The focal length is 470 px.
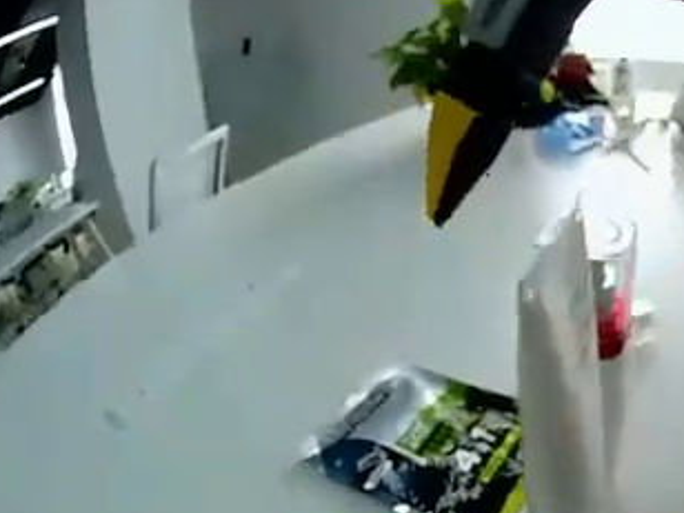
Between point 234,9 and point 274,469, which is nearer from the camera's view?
point 274,469

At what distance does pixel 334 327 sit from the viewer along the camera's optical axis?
0.459 meters

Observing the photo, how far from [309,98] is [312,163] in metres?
1.769

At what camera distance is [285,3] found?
2.609 m

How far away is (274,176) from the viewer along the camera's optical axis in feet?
3.777

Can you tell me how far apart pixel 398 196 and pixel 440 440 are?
20.76 inches

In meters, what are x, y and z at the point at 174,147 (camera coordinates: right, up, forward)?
(-1.039, 0.642, 2.626)

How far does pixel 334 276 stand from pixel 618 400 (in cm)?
41.3

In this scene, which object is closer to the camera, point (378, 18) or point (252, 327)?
point (252, 327)

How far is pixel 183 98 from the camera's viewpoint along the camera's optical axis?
2.601 meters

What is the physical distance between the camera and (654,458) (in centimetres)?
21.6

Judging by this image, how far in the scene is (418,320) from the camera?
0.426 m

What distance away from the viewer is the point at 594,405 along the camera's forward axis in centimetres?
13.4

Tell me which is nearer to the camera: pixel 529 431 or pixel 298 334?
pixel 529 431

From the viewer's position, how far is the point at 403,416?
317 millimetres

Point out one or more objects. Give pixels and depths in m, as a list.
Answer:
- printed packet (434, 449): 0.281 m
- white tube (560, 396): 0.113 m

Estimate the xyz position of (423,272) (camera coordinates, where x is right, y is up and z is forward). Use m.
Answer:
(0.089, -0.017, 0.508)

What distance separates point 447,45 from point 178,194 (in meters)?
0.751
